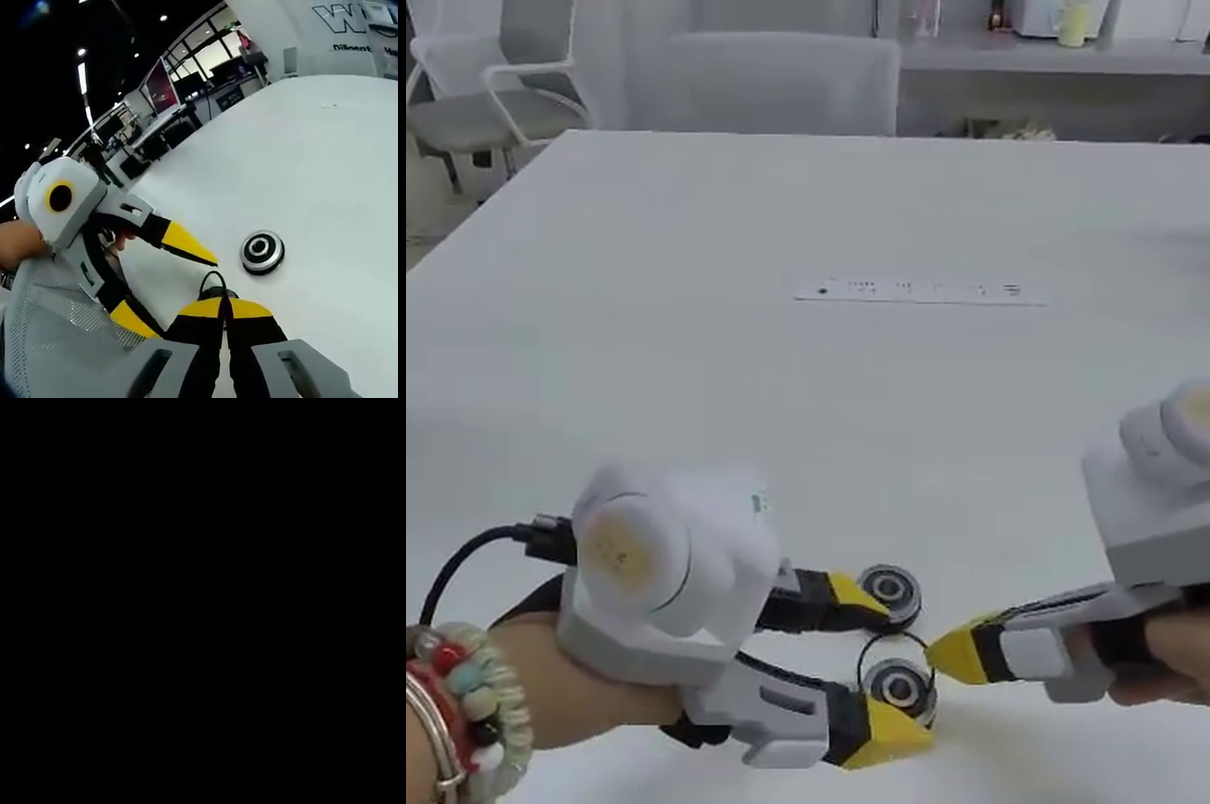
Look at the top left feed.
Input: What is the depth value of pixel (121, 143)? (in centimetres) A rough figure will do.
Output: 349 cm
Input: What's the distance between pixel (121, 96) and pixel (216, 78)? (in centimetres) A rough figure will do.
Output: 361 cm
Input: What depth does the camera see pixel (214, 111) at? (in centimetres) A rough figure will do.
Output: 190 cm
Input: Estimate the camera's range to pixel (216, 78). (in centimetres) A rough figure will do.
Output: 212 cm
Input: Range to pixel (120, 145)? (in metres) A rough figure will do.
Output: 3.50 m
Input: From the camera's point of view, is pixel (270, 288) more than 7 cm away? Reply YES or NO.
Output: YES
